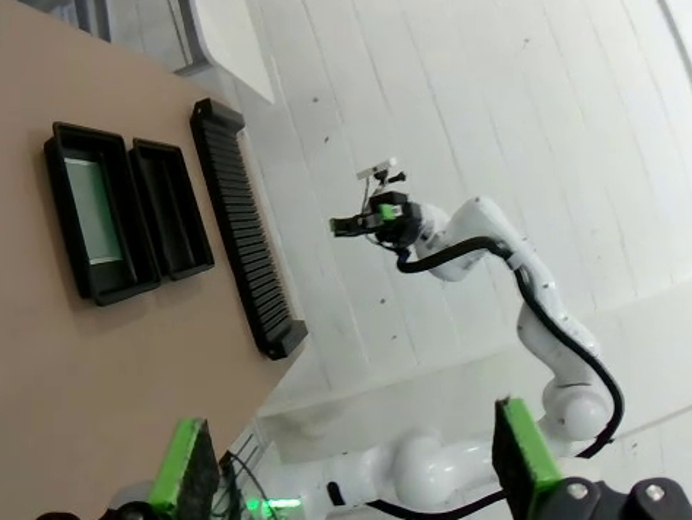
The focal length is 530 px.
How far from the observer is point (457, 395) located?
201.8 centimetres

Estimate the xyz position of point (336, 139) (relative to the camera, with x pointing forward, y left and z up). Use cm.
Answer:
(204.6, 3.9, 47.4)

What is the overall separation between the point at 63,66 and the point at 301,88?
160.0 centimetres

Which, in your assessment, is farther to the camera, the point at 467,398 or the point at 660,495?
the point at 467,398

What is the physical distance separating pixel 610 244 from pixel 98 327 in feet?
6.349

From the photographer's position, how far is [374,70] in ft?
6.564

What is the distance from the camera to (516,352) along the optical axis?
6.454 ft

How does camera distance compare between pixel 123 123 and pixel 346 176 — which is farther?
pixel 346 176

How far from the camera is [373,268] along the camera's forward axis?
6.765ft

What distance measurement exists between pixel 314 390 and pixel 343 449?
274 millimetres

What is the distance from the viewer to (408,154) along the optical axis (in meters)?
2.002

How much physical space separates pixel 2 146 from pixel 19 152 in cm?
2.4

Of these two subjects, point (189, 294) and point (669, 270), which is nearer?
point (189, 294)

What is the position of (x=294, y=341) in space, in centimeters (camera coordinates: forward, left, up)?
(95.6, 9.5, -14.8)

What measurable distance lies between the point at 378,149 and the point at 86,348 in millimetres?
1681

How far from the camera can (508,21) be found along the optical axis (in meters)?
1.917

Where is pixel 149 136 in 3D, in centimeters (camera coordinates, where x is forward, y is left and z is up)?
(71.8, 28.6, 17.8)

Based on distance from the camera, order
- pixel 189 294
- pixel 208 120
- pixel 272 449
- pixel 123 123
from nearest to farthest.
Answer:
pixel 123 123
pixel 189 294
pixel 208 120
pixel 272 449

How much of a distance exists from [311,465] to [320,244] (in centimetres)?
117.4

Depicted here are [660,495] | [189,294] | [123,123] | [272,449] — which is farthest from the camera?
[272,449]

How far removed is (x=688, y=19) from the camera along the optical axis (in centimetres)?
177.2

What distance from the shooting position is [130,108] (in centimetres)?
67.6

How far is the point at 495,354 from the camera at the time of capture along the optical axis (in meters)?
1.988
